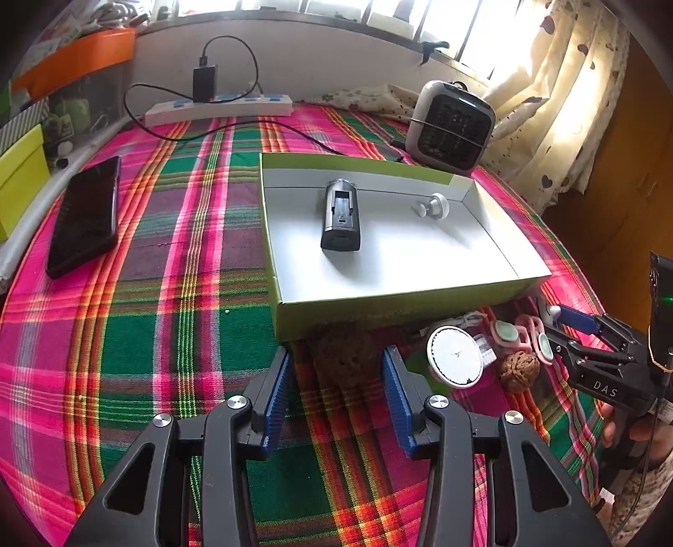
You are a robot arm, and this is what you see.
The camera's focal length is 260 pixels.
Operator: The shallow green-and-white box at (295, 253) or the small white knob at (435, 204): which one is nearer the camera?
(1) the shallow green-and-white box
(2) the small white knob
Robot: 1
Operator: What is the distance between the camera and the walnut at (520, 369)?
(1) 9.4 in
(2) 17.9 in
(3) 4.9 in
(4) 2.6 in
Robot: 3
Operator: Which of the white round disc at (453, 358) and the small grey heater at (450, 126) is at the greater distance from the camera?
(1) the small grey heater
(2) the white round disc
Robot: 1
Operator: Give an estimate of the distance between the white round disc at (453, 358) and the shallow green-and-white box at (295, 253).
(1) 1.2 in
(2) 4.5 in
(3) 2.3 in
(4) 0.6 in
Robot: 2
